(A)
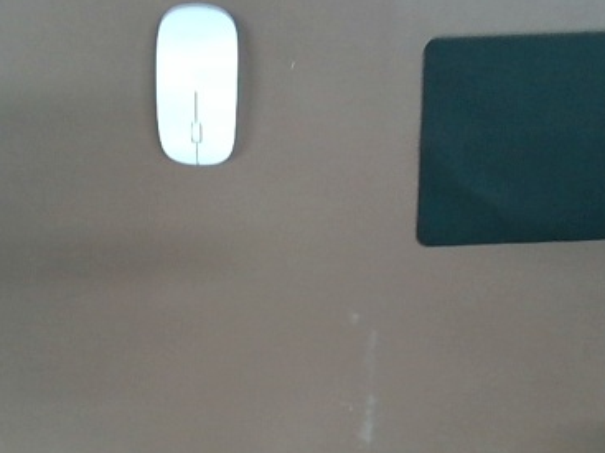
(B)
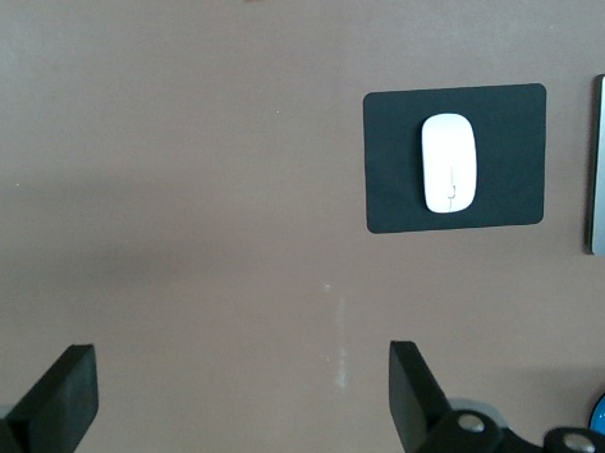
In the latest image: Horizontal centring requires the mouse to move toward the left.
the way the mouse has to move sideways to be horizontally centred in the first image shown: right.
